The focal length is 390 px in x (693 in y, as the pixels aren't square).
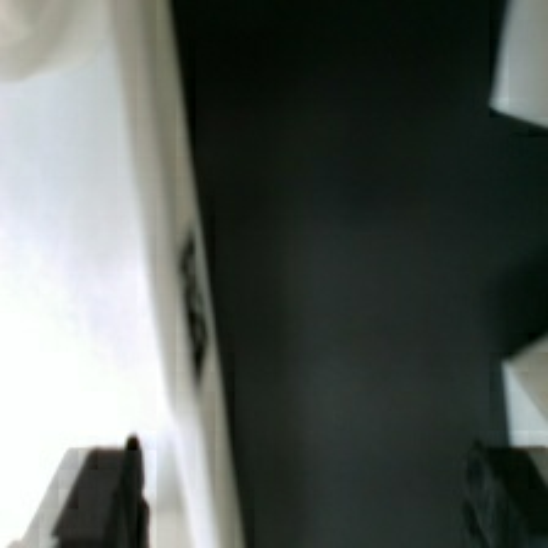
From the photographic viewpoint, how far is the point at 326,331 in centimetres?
12.7

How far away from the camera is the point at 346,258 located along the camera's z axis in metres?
0.12

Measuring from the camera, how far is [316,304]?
125 mm
